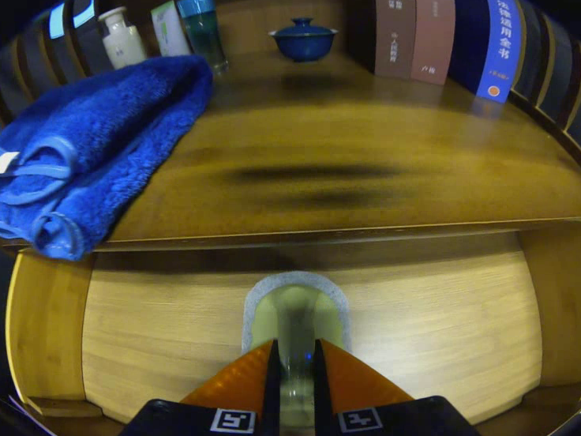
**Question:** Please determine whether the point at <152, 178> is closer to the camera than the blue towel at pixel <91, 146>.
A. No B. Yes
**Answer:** A

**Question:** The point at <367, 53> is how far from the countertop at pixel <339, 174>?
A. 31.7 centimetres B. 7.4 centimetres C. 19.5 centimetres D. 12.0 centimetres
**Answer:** C

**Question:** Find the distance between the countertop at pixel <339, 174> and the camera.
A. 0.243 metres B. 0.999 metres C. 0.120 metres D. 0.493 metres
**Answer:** C

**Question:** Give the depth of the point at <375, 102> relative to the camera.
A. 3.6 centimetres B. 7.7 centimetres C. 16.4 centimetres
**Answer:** C

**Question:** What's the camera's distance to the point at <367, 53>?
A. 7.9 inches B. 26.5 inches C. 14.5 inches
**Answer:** A

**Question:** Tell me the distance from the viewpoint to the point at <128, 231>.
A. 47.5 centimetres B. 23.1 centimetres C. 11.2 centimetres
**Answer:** C

